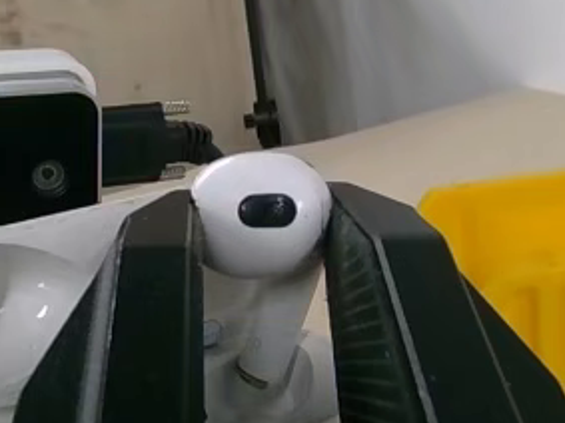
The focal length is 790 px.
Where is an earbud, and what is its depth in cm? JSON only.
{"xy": [260, 222], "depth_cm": 9.3}
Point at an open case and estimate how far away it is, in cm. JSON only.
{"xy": [0, 316], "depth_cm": 11.4}
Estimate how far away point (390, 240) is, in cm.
7.7
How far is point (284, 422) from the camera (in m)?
0.101
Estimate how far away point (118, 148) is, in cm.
19.9
